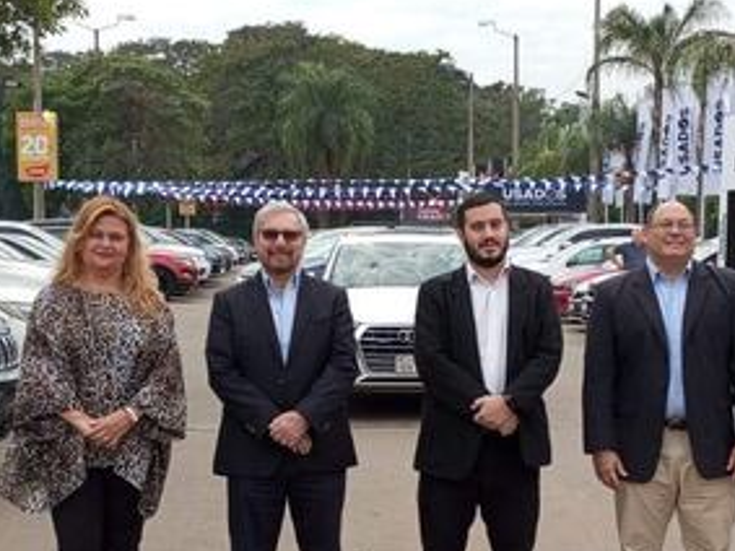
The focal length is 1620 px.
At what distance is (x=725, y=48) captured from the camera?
3508cm

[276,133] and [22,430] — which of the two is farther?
[276,133]

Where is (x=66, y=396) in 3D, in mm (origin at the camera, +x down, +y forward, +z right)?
(398, 5337, -991)

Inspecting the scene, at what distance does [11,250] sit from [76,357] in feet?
53.0

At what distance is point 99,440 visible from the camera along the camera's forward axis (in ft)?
17.3

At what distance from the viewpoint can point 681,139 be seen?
126 feet

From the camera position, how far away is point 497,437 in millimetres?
5535

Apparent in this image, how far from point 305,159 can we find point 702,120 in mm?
40257

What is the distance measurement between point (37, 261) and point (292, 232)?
15600mm

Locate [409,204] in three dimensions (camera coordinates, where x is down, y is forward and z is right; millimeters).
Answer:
(-2355, 54081, 1388)

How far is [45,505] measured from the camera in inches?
211

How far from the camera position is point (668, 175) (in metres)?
39.4

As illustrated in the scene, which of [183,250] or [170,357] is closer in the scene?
[170,357]

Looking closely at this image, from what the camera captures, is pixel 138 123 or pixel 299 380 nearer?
pixel 299 380

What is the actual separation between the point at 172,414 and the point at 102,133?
7258 centimetres

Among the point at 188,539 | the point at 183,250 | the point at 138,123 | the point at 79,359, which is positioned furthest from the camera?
the point at 138,123

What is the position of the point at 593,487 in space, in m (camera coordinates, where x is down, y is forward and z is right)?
(1.29, 9.79, 1.38)

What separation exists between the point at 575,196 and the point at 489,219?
4596cm

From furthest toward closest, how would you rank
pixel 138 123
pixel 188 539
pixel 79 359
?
pixel 138 123, pixel 188 539, pixel 79 359

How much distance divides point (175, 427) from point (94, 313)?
47 cm

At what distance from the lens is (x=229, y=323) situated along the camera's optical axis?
551 centimetres

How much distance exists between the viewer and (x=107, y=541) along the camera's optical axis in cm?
549

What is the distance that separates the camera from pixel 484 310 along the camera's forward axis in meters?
5.61
